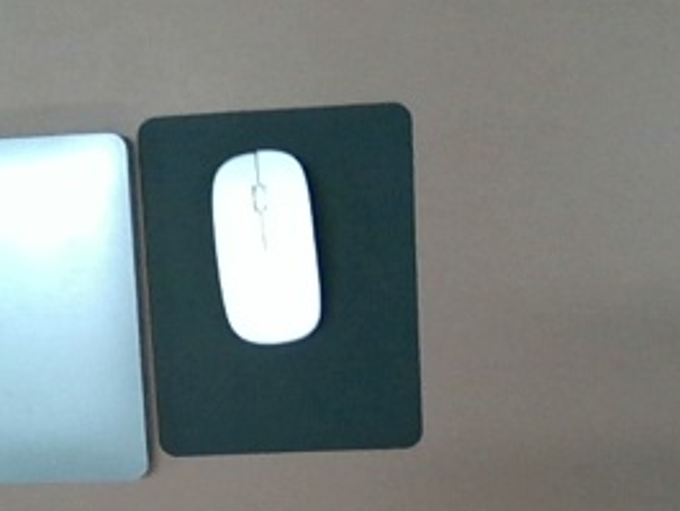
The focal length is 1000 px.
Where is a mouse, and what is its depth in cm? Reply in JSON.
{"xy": [263, 191], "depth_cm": 58.9}
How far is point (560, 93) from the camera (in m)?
0.58
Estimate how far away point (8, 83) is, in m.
0.60
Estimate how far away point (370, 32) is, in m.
0.58
